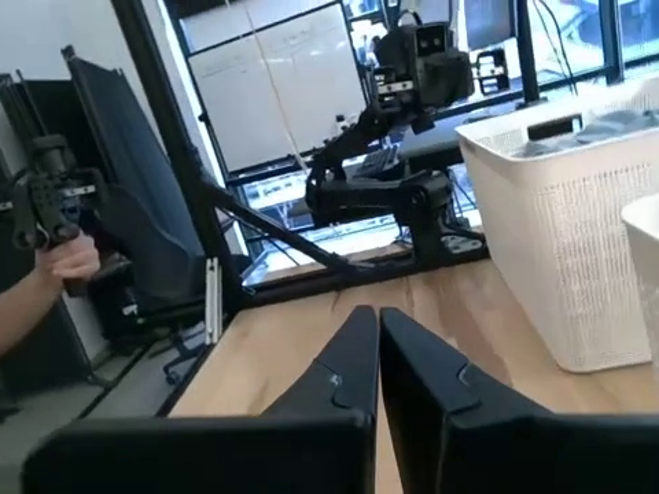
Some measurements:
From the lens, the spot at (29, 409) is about 2795 millimeters away.
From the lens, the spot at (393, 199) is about 770 millimeters away.
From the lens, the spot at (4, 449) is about 2417 millimeters away.
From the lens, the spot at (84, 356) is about 3031 millimeters away.
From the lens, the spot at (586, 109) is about 608 millimeters away.
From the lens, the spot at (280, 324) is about 739 millimeters away.
